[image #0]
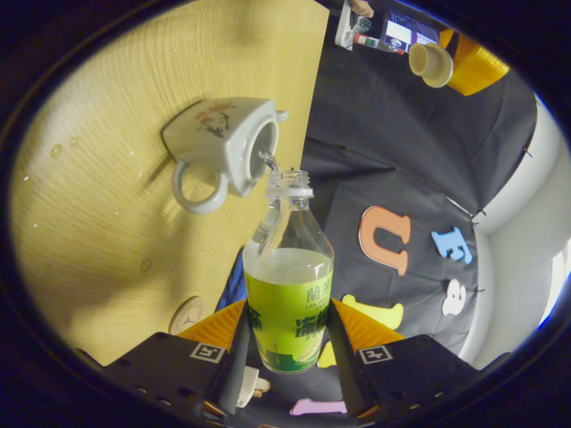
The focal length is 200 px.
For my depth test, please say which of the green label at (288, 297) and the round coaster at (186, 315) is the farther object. The round coaster
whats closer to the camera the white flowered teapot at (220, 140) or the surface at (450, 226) The white flowered teapot at (220, 140)
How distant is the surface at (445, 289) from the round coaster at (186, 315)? About 1.183 meters
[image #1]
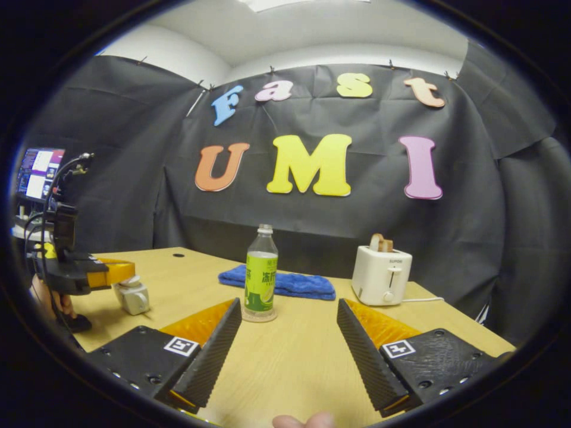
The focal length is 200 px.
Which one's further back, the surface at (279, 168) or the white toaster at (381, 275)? The surface at (279, 168)
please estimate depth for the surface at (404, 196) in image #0 About 0.926 meters
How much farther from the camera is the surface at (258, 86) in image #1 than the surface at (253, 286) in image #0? 0.958 meters
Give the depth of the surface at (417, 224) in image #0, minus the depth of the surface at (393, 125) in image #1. 0.184 meters
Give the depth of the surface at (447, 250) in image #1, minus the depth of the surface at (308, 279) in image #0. 0.417 meters
